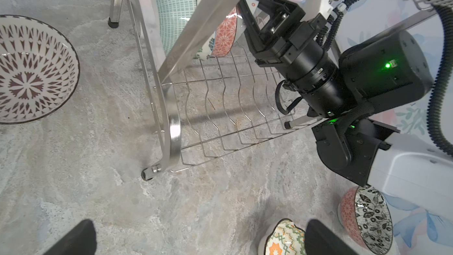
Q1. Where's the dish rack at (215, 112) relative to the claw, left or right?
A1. Right, that's it.

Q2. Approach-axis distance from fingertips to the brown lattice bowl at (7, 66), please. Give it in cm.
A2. Around 18.9 cm forward.

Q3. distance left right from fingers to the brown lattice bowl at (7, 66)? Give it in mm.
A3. My estimate is 226 mm left.

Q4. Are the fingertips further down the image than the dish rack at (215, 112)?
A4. Yes.

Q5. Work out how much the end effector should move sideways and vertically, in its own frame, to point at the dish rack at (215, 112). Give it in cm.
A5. Move the gripper 2.6 cm right and 9.8 cm down.

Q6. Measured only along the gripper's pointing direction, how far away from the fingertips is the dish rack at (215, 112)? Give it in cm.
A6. About 28.4 cm.

